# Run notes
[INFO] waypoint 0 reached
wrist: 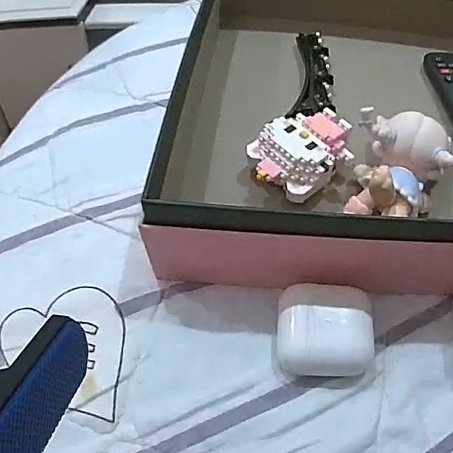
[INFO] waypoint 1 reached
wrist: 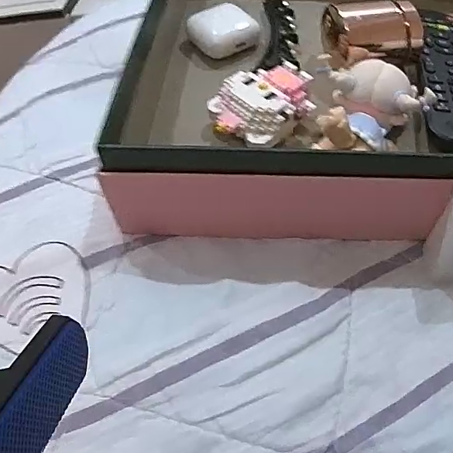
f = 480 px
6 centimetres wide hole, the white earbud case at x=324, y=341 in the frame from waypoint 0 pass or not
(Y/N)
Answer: Y
